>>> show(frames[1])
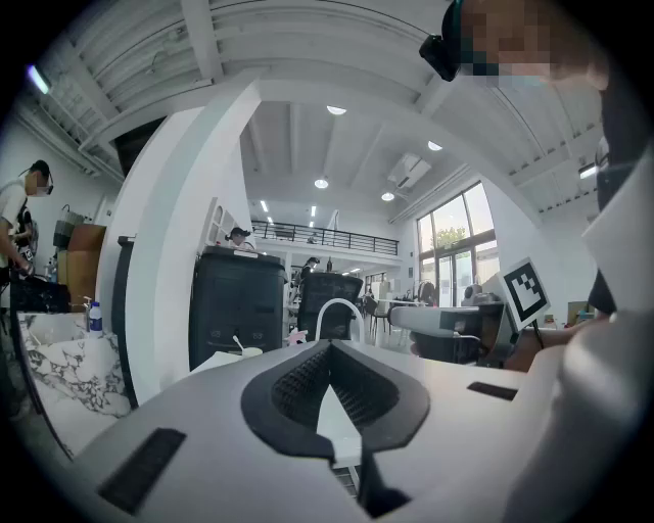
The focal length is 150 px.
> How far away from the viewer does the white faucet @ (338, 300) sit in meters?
Around 0.57 meters
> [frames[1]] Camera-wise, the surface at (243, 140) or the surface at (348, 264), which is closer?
The surface at (243, 140)
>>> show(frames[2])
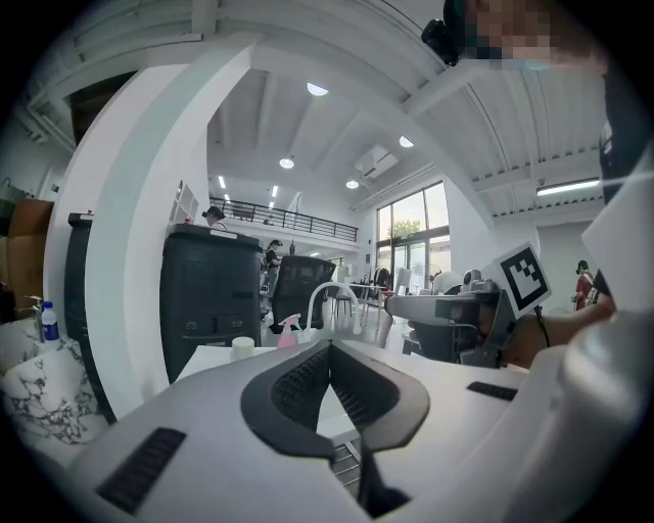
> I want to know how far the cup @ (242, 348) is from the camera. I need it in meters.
Around 0.47 meters
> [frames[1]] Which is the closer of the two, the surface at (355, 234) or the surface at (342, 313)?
The surface at (342, 313)
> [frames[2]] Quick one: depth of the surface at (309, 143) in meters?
Around 4.57 meters
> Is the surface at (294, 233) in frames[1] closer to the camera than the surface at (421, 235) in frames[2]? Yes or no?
No
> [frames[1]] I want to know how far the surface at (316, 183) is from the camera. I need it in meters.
Around 5.48 meters
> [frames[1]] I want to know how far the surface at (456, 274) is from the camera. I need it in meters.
Around 4.08 meters
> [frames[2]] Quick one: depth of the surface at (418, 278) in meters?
Around 4.73 meters
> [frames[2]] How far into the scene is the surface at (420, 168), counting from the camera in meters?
Around 4.05 meters
